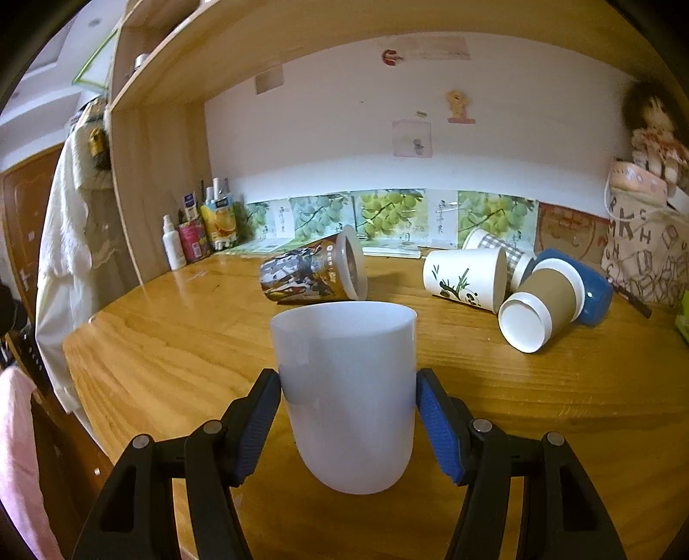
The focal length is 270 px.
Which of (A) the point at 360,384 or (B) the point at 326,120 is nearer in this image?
(A) the point at 360,384

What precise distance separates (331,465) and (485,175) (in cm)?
47.5

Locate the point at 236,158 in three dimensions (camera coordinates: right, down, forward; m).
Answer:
(-0.287, -0.371, 0.560)

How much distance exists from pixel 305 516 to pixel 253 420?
80 millimetres

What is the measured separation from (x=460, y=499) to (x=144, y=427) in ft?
0.776

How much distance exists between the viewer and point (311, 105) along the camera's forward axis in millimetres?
431

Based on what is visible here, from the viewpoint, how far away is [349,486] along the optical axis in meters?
0.101

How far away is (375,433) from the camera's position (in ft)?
0.306

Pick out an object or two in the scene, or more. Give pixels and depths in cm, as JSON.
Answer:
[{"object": "plain white cup", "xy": [346, 387], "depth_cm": 8.9}, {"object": "wooden table", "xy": [163, 357], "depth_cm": 24.2}]

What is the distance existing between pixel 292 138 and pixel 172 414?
0.547 m

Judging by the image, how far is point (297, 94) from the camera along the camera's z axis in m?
0.425

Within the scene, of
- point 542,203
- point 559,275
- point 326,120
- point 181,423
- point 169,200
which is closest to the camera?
point 181,423

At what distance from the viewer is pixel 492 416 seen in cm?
15.1

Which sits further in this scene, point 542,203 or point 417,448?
point 542,203

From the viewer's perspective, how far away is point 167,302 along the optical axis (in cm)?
37.4

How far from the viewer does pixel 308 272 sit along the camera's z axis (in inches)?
10.60

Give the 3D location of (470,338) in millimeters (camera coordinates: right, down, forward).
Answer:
(112, 31, 228)

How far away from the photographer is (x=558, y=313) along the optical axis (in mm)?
172
